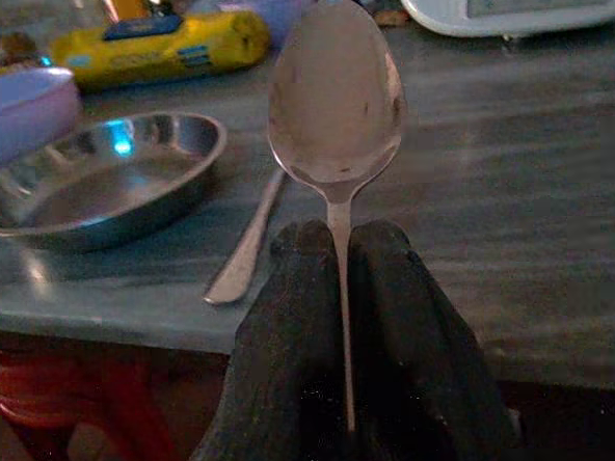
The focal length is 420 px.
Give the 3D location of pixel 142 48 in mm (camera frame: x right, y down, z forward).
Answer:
(-181, -200, 453)

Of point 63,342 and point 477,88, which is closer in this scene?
point 63,342

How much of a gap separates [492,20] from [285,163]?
373 millimetres

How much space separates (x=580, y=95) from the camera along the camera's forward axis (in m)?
0.290

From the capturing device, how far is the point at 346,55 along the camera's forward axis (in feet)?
0.406

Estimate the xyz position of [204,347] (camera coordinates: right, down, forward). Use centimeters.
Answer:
(-3.9, 4.4, 15.6)

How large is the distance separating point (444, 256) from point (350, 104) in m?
0.079

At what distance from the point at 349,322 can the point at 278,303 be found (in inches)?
0.70

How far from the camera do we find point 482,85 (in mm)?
338

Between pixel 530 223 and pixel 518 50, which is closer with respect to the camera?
pixel 530 223

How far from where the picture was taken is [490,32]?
399mm

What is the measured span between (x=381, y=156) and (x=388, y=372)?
0.075 metres

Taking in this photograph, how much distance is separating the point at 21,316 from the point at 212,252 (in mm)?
88

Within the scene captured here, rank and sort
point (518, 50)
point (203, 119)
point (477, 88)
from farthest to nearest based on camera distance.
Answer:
point (518, 50)
point (477, 88)
point (203, 119)

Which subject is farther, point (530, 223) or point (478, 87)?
point (478, 87)

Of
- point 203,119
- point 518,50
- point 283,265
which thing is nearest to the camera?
point 283,265

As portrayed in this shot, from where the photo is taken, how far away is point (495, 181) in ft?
0.699

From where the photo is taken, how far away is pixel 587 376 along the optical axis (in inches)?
4.83

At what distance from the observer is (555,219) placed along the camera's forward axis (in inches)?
7.06

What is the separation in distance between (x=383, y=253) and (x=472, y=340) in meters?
0.021

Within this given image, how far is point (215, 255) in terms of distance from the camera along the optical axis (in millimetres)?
196

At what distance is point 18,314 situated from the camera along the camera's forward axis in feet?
0.608

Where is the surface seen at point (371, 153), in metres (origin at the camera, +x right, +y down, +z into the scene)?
(0.019, -0.023, 0.123)
